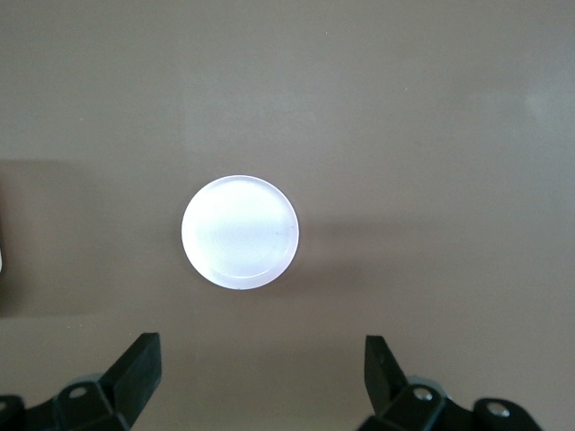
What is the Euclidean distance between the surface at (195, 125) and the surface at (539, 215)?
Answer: 58.7 centimeters
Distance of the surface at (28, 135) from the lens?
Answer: 53.5 centimeters
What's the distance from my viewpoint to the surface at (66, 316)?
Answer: 58.4 centimeters
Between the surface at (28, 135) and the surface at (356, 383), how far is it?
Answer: 68.2 centimeters
